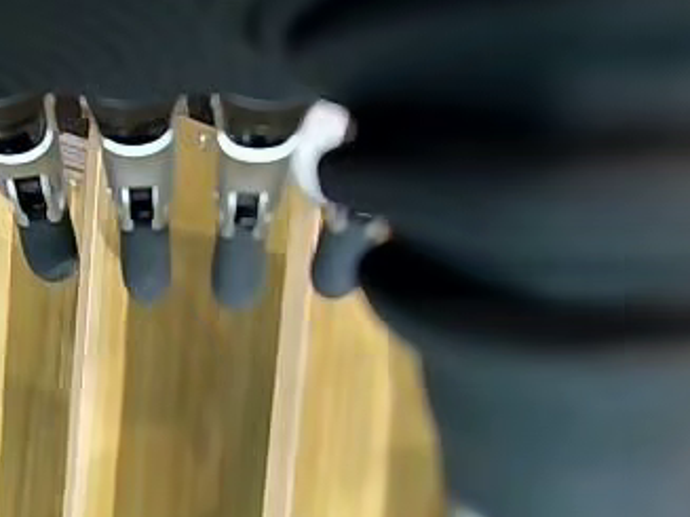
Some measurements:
> Does the spot at pixel 296,488 lie beyond 20 centimetres of the camera? Yes or no?
Yes
> What's the range from the camera to the spot at pixel 437,393?
6.6 centimetres, roughly.
> Work out how far the spot at pixel 437,423 is from the camera's viewpoint.
Somewhere near 6.9 centimetres.
> Can you tell how far the spot at pixel 112,296 is from the camera?
The camera is 42.4 centimetres from the spot at pixel 112,296.
> The spot at pixel 176,435 is how far from the camera?
The spot at pixel 176,435 sits about 45.0 centimetres away.
> Length of the straight line joining the spot at pixel 36,152 and the spot at pixel 437,423?
Around 10.4 centimetres.
> Give me the depth of the spot at pixel 36,152.
I'd say 13.3 centimetres.
